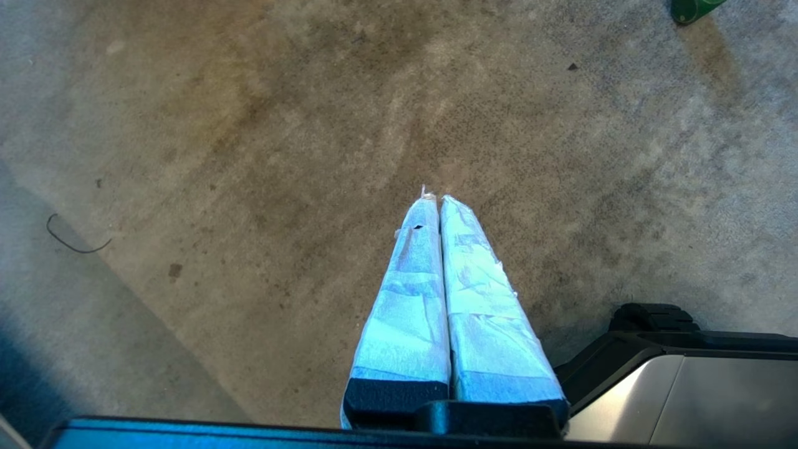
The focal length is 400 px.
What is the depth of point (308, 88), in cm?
59.3
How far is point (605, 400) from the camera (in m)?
0.343
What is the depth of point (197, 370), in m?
0.609
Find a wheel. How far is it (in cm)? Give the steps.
Location: (638, 317)
Edges: (613, 317), (691, 317)
Span in the image = 691 - 613 = 78 px
Actual span ~ 9.8 cm
Distance from the camera = focal length * actual span / span in the image = 400 * 9.8 / 78 = 50.3 cm
